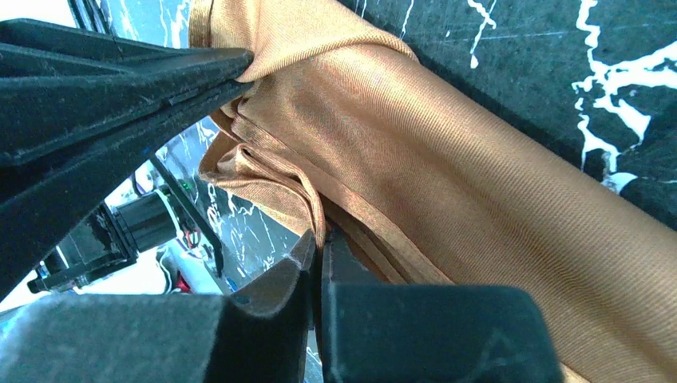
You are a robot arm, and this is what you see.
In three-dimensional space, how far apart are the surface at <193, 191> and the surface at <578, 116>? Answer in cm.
Around 34.3 cm.
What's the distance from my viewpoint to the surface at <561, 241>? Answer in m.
Around 0.080 m.
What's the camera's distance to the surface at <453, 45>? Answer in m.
Around 0.090 m.
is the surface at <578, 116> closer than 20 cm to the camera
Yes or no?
Yes.
